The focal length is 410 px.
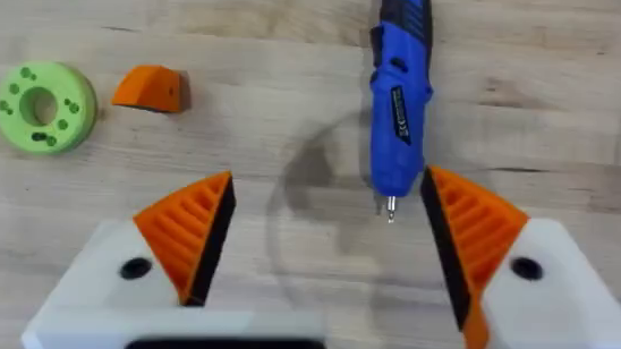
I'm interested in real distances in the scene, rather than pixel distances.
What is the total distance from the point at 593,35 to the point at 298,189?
31.3cm

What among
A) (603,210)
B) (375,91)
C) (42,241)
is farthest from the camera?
(42,241)

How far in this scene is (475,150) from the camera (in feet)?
1.284

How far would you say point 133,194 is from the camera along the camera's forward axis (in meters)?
0.417

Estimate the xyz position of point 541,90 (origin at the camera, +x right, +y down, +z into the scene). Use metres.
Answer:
(0.218, -0.080, 0.383)

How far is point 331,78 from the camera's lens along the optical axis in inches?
15.57

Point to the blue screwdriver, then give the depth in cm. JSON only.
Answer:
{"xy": [397, 85], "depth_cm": 35.1}

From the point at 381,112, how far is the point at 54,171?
12.92 inches

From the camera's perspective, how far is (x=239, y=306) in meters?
0.418

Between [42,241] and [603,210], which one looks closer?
[603,210]

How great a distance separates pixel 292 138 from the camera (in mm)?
402

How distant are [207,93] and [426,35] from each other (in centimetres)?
21.2

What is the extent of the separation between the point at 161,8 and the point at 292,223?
247 mm

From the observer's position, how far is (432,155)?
1.295 ft

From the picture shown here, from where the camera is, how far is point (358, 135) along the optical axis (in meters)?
0.398

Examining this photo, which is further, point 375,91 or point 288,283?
point 288,283

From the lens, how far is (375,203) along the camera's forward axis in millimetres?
401

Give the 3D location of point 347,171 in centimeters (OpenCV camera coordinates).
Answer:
(3.6, -0.3, 40.1)
